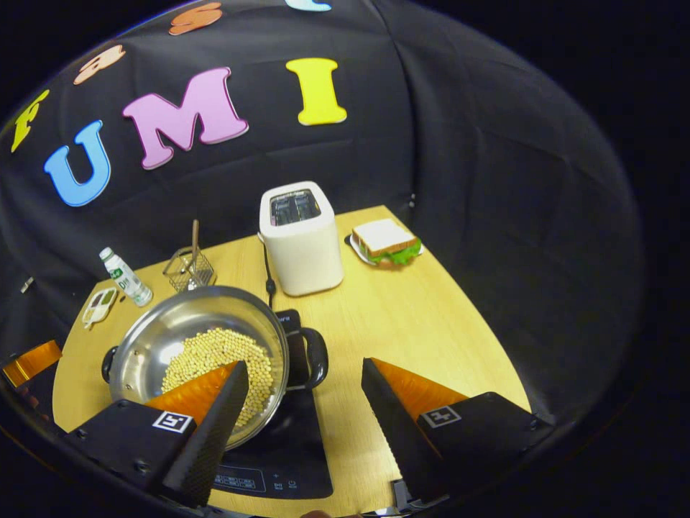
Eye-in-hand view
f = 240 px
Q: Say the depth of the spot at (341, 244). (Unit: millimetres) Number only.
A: 554
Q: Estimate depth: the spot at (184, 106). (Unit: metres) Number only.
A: 0.397
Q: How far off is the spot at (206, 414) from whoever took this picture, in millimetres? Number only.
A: 65
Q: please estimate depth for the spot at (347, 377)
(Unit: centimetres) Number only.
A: 29.9
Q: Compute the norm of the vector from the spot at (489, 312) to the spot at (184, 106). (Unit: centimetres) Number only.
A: 133.5
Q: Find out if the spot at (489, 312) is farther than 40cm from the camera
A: Yes
